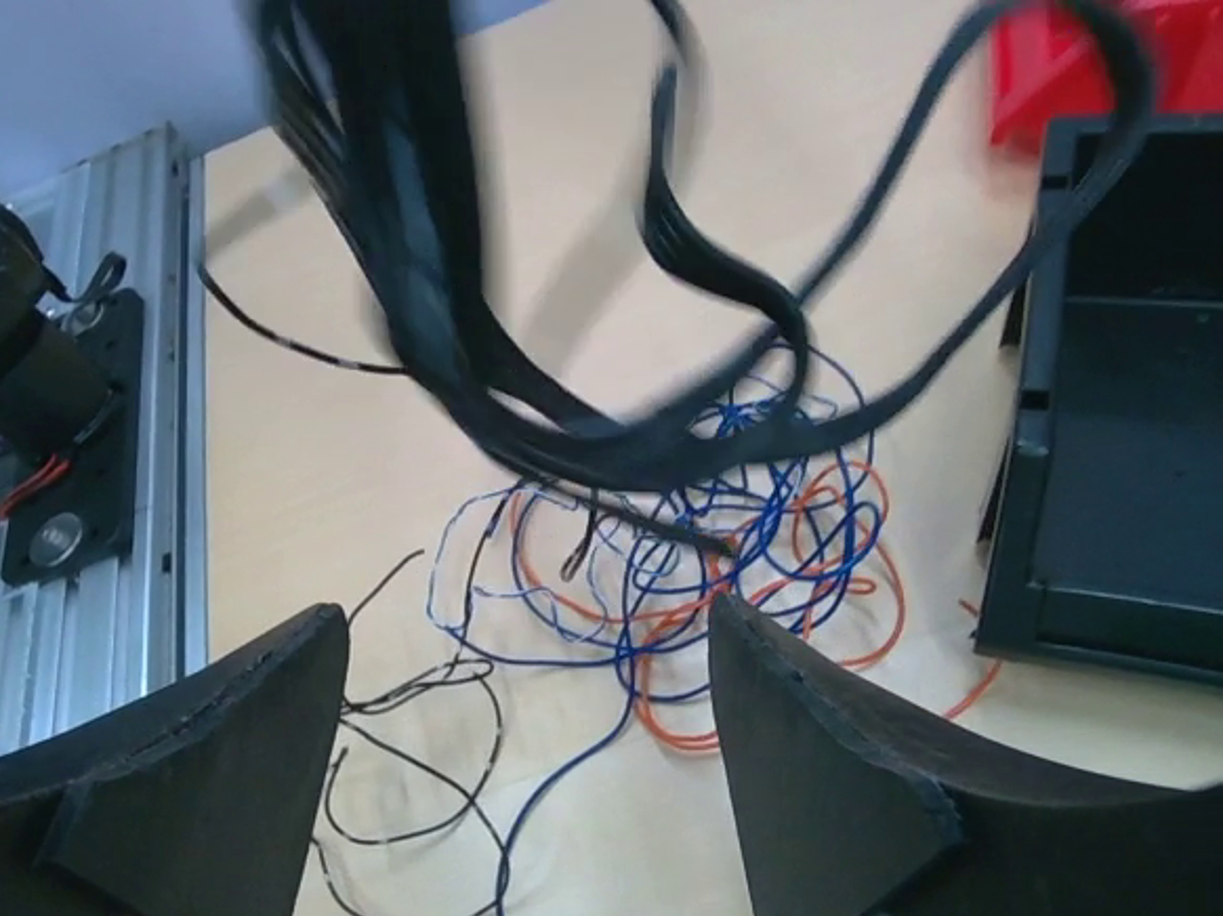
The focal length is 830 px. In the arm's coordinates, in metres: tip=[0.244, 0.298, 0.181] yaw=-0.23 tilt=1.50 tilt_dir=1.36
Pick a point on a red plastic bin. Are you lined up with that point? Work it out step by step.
Red plastic bin: pixel (1047, 74)
Where the gripper would land if it went straight down: (654, 834)
Error right in the image: about 0.190 m
Error up in the image: about 0.259 m
Image right, in the arm's axes = (cos(yaw), sin(yaw)) = (cos(-0.23), sin(-0.23)) = (0.974, -0.228)
Image up, in the arm's axes = (-sin(yaw), cos(yaw)) = (0.228, 0.974)
Move = error right * image right + error up * image up = 0.190 * (0.974, -0.228) + 0.259 * (0.228, 0.974) = (0.244, 0.209) m
Target = tip + move = (0.244, 0.298) + (0.244, 0.209) = (0.488, 0.507) m
Distance to move = sqrt(0.244^2 + 0.209^2) = 0.321 m
Lined up (within 0.02 m)? 0.321 >= 0.02, so no
